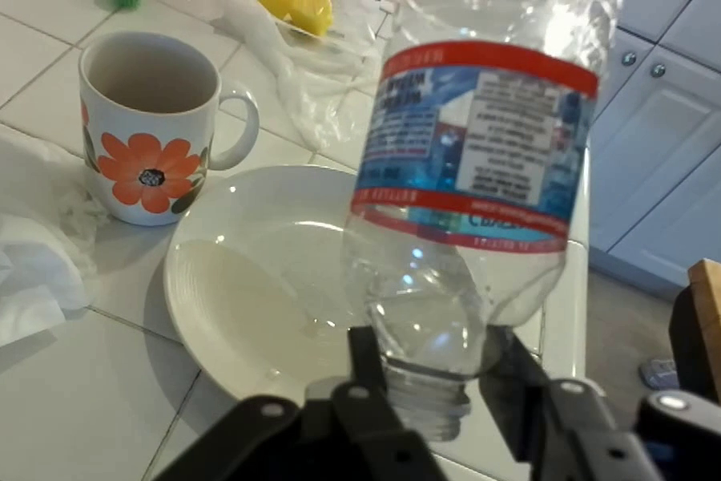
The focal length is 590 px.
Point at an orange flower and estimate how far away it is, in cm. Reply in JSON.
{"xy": [147, 171], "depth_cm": 36.1}
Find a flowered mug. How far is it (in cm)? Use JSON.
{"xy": [155, 90], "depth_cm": 38.5}
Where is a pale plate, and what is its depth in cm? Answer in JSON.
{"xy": [258, 303], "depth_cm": 39.4}
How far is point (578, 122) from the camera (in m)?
0.14
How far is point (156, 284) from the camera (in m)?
0.38
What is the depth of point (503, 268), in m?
0.14
